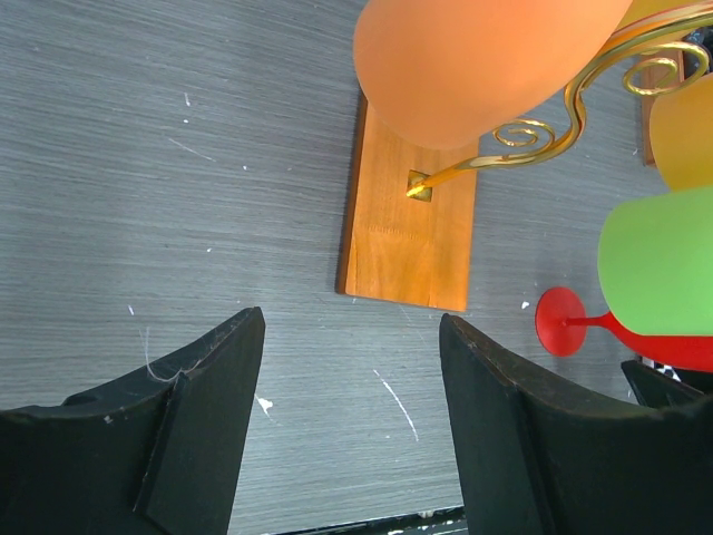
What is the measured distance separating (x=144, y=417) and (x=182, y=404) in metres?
0.014

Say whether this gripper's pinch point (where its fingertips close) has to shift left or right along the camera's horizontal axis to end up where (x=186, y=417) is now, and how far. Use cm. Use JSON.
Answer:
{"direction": "left", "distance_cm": 3.0}

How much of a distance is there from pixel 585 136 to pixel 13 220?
0.562 m

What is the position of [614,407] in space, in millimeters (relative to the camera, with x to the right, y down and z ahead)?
(42, 22, 70)

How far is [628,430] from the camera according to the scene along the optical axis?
0.047 meters

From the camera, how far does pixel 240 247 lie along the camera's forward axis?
1.129 feet

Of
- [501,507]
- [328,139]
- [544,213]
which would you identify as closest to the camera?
[501,507]

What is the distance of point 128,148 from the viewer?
1.045ft

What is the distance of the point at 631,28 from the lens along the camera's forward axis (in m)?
0.187

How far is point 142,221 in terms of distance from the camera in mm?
318

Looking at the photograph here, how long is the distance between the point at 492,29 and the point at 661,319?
0.588 feet

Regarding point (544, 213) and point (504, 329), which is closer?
point (504, 329)

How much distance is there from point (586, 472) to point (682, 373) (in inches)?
18.74

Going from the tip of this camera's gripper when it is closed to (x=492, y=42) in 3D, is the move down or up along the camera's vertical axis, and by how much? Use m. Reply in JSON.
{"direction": "up", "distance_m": 0.092}

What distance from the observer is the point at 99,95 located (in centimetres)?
31.4

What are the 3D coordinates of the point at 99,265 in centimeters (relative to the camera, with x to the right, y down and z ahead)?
(-18.1, -0.3, 30.5)

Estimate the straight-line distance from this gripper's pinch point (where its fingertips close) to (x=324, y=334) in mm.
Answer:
221

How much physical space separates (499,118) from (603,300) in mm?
407

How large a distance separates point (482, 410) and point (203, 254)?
0.916 feet

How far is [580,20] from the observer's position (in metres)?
0.133

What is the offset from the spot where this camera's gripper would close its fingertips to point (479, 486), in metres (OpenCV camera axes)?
(0.031, 0.034, -0.048)

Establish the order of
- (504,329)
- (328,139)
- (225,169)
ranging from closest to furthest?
1. (225,169)
2. (328,139)
3. (504,329)

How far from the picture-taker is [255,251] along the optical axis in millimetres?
349

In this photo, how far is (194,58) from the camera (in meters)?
0.343

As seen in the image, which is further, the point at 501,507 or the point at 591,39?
the point at 591,39

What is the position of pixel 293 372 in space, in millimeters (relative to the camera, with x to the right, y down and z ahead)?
(-51, 83, 353)

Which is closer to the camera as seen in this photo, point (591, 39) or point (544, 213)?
point (591, 39)
